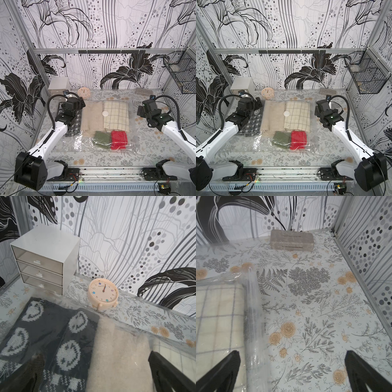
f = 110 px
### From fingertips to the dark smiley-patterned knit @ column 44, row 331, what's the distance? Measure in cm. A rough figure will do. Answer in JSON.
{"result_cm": 29}

